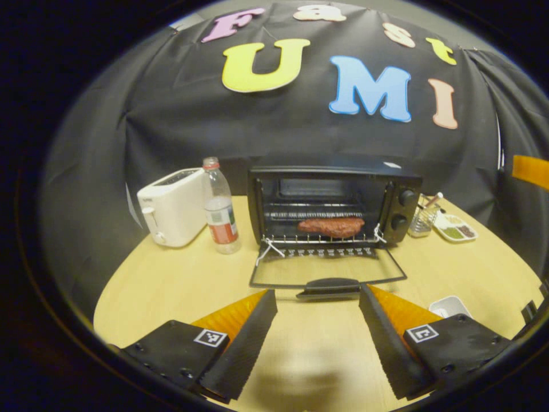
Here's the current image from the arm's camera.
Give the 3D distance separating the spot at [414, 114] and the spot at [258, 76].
Approximately 63.7 cm.
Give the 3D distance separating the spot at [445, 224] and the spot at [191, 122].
Approximately 99.9 cm.
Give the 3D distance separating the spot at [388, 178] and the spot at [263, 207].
Approximately 25.4 cm.
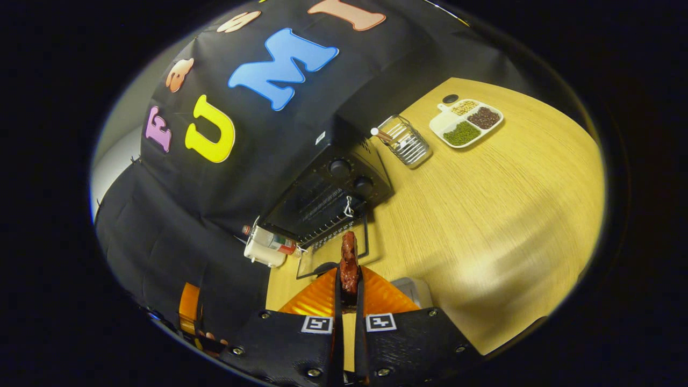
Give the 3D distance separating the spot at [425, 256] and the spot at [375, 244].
Approximately 11.5 cm.
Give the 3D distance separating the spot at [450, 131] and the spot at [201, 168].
Approximately 104.2 cm.
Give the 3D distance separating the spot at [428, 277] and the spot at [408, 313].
Approximately 18.8 cm.
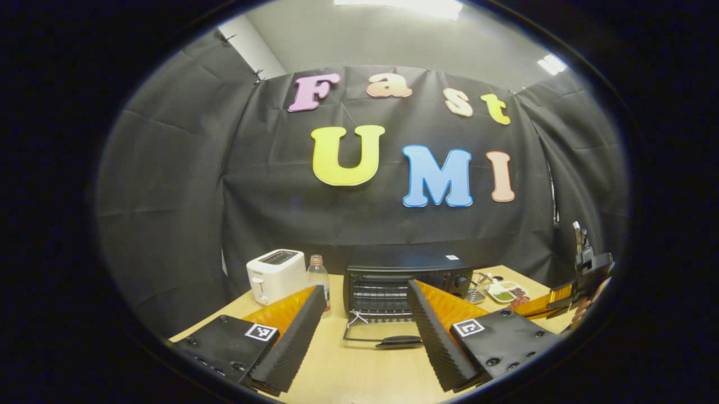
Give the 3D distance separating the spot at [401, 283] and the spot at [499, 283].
Approximately 43.4 cm.
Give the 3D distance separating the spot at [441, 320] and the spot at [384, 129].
Approximately 88.0 cm.
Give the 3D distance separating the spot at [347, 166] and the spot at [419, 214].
Approximately 40.3 cm.
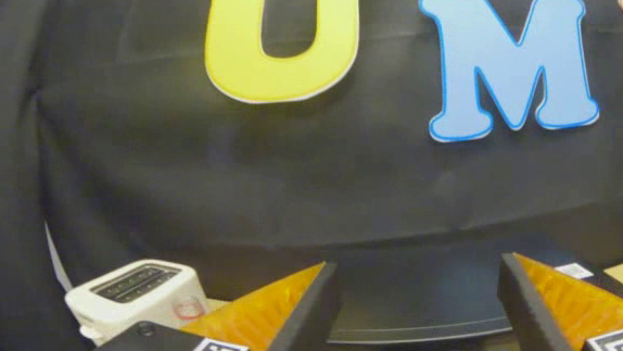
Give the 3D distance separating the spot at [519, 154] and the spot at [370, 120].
Approximately 27.6 cm.
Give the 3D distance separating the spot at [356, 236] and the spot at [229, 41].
Approximately 46.4 cm.
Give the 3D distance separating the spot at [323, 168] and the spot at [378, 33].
Approximately 28.9 cm.
